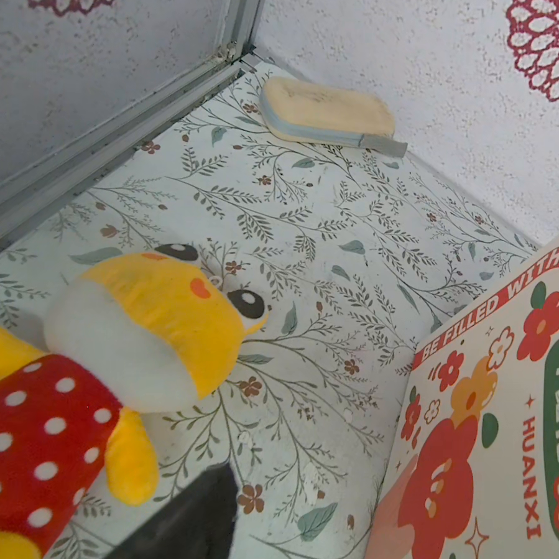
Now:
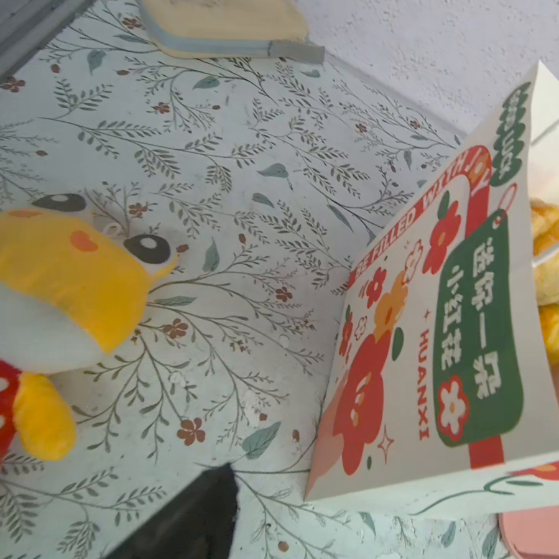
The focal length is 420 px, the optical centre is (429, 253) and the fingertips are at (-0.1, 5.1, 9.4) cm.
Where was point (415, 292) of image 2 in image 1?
[508, 378]
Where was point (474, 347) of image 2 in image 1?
out of view
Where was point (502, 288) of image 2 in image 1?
out of view
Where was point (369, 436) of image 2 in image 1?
[452, 530]
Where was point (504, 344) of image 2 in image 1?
out of view
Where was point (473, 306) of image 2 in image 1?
out of view
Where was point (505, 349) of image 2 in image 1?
out of view
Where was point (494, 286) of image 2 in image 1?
out of view
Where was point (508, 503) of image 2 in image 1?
out of view
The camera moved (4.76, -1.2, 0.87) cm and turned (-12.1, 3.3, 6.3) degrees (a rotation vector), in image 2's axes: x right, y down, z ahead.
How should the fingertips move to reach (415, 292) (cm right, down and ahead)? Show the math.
In image 1: (508, 378)
Lens distortion: small
Corrected for the turn = (508, 378) rotated by (12.1, -3.3, -6.3) degrees = (489, 278)
Disparity in x = 489 - 415 = 74 px
Pixels from centre = 489 - 429 = 60 px
Depth = (focal length * move right - pixels from centre * move ahead) / disparity = (420 * 4.76 - 60 * 0.87) / 74 = (1999.2 - 52.2) / 74 = 1947 / 74 = 26.3 cm
Right of the camera ≈ -0.9 cm
Down from the camera ≈ 2.3 cm
Offset = (right, down, depth) - fingertips = (-0.9, 2.3, 26.3) - (-0.1, 5.1, 9.4) = (-0.8, -2.8, 16.9) cm
Would the fingertips close on that exact spot? no
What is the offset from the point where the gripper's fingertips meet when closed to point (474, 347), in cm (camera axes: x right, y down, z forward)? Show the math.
In image 1: out of view, so can't triangulate
Depth by eye ≈ 18.1 cm
Right of the camera ≈ 1.9 cm
Down from the camera ≈ 3.8 cm
Offset = (right, down, depth) - fingertips = (1.9, 3.8, 18.1) - (-0.1, 5.1, 9.4) = (2.0, -1.3, 8.7) cm
Would the fingertips close on that exact spot? no
